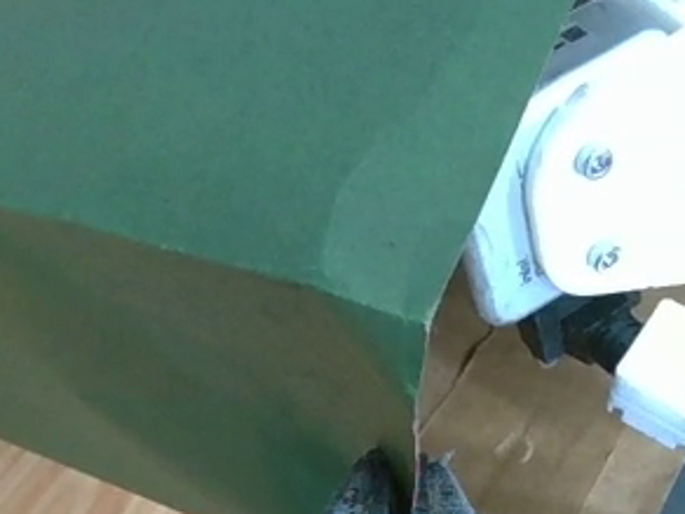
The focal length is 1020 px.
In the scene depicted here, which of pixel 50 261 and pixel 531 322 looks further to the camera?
pixel 531 322

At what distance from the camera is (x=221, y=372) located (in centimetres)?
14.3

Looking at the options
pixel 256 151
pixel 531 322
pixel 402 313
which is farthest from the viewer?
pixel 531 322

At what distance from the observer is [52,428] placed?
0.689 ft

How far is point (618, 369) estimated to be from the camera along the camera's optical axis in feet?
0.56

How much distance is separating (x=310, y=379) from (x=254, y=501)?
0.06 metres

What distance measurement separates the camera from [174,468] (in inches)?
7.44

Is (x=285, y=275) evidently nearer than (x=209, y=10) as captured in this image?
Yes

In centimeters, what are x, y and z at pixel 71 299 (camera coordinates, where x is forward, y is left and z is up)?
(15.1, 3.9, -0.7)

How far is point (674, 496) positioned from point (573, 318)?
0.28 metres

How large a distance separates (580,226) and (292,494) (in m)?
0.06

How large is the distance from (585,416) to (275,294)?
0.412ft

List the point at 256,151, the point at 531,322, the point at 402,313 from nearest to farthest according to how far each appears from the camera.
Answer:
the point at 402,313
the point at 256,151
the point at 531,322

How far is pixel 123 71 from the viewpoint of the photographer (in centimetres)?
14.5

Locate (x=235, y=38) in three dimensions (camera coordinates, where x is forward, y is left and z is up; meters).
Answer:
(0.141, 0.014, 0.029)

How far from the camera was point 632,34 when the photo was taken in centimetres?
15.3

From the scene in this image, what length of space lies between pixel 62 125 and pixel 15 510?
0.722ft

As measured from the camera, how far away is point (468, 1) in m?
0.13

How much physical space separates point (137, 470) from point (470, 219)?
116mm

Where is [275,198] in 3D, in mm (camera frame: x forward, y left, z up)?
(122, 8, 7)

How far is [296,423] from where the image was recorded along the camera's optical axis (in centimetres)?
14.3

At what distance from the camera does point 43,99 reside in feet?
0.48
